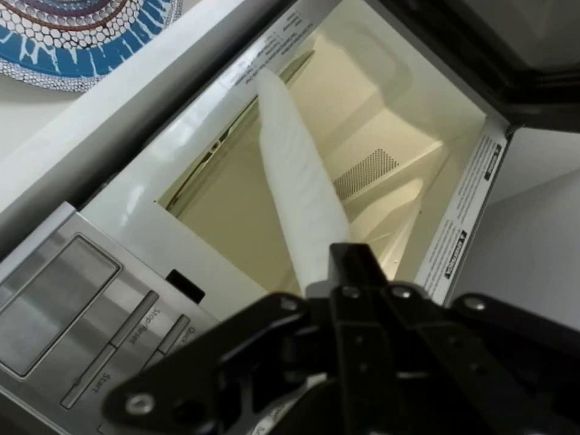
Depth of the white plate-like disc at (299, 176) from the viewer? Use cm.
about 19.9 cm
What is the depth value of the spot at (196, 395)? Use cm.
about 8.7 cm
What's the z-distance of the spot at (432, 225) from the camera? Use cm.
about 40.7 cm
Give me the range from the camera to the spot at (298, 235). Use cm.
about 18.6 cm
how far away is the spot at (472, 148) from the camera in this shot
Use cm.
about 45.1 cm
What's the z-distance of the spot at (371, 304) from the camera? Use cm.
about 12.1 cm
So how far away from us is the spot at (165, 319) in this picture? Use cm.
about 23.2 cm
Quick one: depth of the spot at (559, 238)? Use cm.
about 48.6 cm
